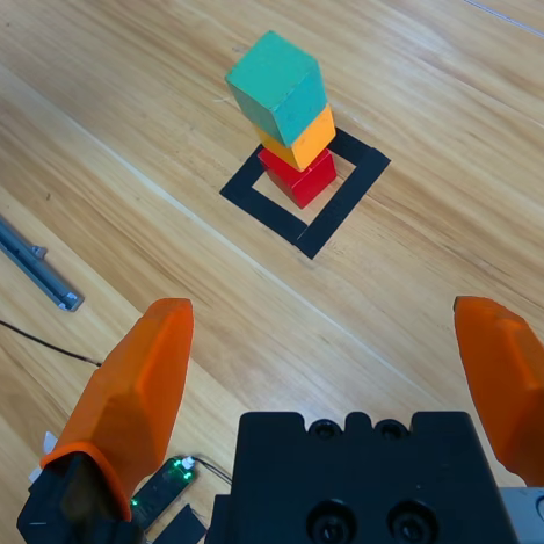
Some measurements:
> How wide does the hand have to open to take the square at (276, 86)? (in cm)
I'd estimate 5.5 cm.
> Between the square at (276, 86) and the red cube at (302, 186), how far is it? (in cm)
About 9.1 cm.
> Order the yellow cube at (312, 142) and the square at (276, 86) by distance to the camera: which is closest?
That's the square.
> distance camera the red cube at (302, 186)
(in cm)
Around 34.0 cm.
